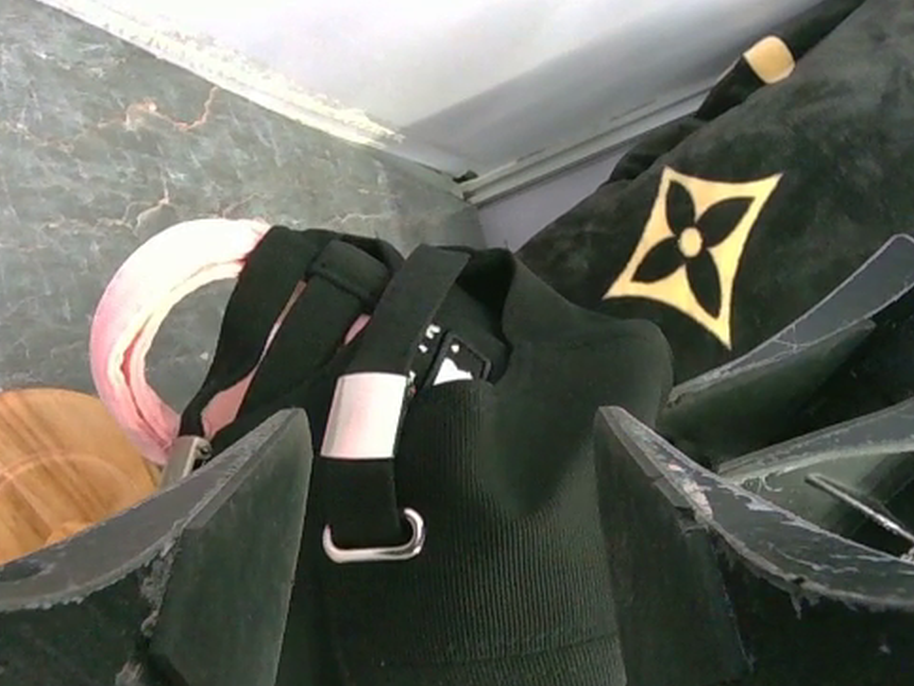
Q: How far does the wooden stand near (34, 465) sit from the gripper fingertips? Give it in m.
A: 0.245 m.
